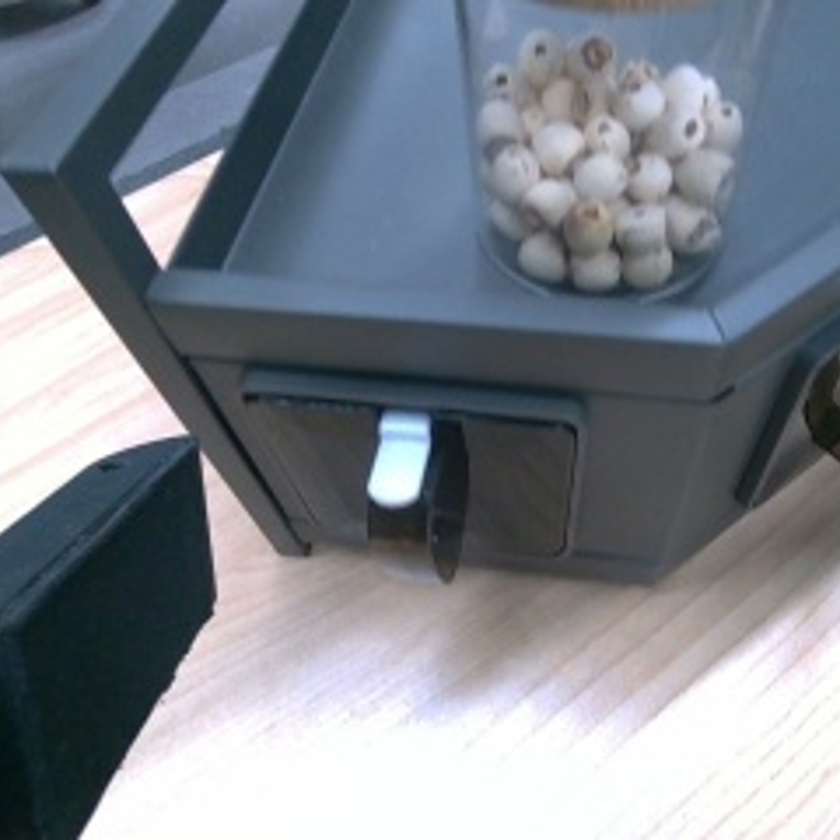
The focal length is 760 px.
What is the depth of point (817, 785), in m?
0.215
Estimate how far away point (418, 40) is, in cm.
24.1
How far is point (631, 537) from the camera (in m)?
0.217
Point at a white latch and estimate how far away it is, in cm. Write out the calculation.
Location: (393, 488)
Edges: (392, 505), (408, 412)
Size in pixels = √((408 − 392)² + (505 − 412)²) = 94 px
True size ≈ 2.2 cm
Depth = focal length × true size / size in pixels = 760 × 2.2 / 94 = 17.8 cm
